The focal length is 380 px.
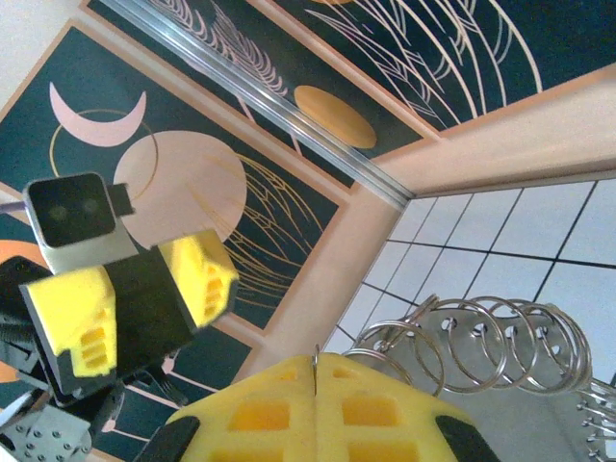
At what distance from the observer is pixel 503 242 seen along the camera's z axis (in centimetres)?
47.4

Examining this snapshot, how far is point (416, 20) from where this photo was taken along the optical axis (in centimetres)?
38.2

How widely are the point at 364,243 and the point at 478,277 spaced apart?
14.66 inches

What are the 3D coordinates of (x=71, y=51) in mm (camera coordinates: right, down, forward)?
(-432, -336, 689)

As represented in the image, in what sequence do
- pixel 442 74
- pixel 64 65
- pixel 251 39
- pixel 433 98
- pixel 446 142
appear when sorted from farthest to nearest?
pixel 64 65 → pixel 251 39 → pixel 446 142 → pixel 433 98 → pixel 442 74

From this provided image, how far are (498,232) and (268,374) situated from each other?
0.49 meters

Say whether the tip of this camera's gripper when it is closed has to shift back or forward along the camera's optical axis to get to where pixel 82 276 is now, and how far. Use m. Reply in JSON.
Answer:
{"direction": "forward", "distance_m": 0.067}

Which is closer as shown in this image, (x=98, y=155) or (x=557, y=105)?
(x=557, y=105)

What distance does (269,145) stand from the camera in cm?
78.4

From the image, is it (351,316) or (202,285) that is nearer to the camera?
(202,285)

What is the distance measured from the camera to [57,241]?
23.0 centimetres

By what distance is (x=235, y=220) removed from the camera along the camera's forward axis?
30.49 inches

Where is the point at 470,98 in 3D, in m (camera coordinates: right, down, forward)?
(0.190, -0.160, 0.442)

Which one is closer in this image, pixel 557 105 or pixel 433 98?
pixel 557 105

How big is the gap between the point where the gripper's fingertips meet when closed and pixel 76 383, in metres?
0.14

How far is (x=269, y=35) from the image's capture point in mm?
564

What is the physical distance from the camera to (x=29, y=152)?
678mm

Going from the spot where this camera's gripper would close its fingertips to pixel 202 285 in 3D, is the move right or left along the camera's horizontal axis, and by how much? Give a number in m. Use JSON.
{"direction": "left", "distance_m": 0.058}

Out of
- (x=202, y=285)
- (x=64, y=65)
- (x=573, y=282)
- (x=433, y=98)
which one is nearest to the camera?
(x=202, y=285)

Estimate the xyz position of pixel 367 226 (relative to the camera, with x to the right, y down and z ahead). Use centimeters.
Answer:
(13.1, -1.8, 83.8)

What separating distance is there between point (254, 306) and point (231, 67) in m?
0.48

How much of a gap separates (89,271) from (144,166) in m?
0.63

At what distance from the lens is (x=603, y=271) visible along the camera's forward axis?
33.8cm

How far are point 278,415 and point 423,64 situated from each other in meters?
0.45

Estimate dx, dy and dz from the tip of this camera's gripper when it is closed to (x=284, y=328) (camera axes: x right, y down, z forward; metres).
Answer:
(-0.051, 0.164, 0.712)

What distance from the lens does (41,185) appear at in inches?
8.98

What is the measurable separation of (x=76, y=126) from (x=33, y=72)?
0.372 ft
